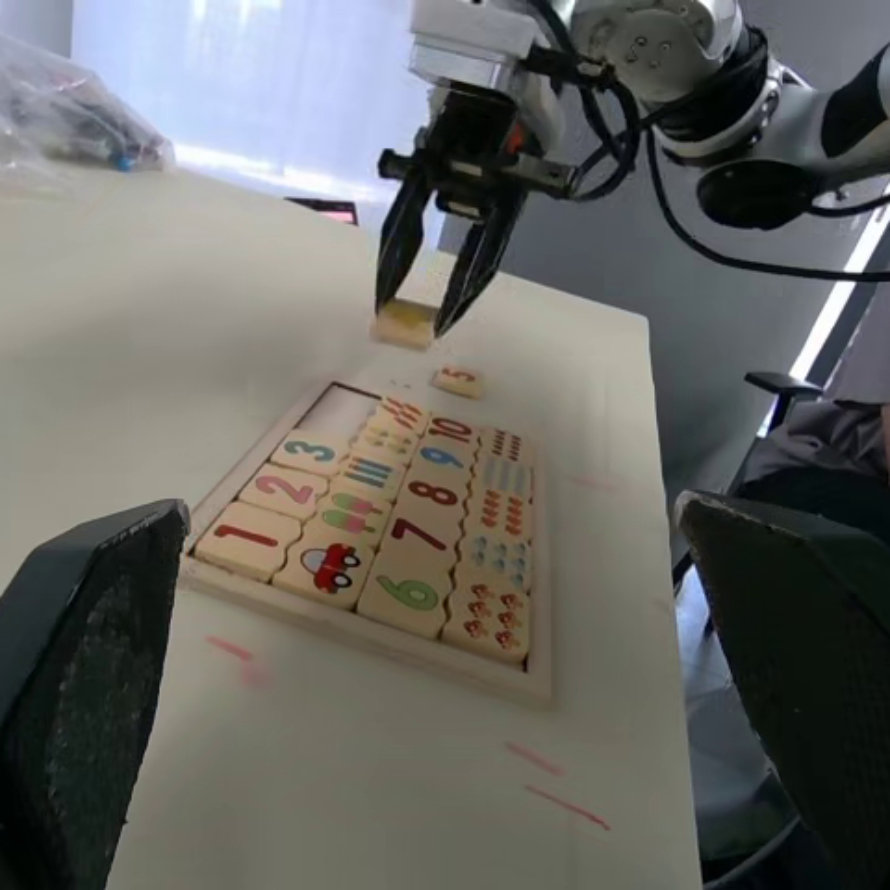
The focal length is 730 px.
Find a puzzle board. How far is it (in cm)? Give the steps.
Location: (377, 527)
Edges: (235, 471), (547, 576)
Span in pixels = √((547 − 235)² + (576 − 471)²) = 329 px
Actual span ≈ 12.9 cm
Depth = focal length × actual span ÷ span in pixels = 730 × 12.9 ÷ 329 = 28.6 cm
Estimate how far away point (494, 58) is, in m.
0.312
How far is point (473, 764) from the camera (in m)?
0.194
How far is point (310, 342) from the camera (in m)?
0.457
